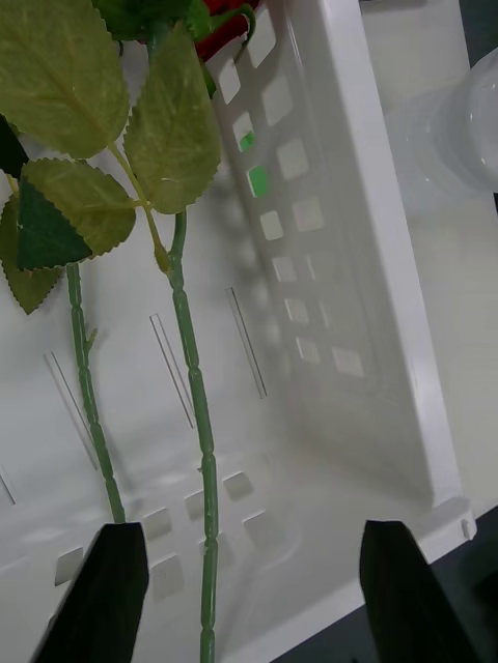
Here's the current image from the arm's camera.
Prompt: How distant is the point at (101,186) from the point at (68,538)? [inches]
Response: 7.9 inches

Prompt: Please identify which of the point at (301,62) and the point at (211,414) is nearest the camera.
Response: The point at (301,62)

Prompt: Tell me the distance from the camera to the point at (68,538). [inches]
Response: 9.1 inches

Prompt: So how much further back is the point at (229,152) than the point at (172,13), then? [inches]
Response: 3.8 inches

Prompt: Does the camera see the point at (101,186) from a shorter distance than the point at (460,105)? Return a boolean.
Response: True

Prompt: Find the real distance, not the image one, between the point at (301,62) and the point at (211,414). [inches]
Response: 7.3 inches

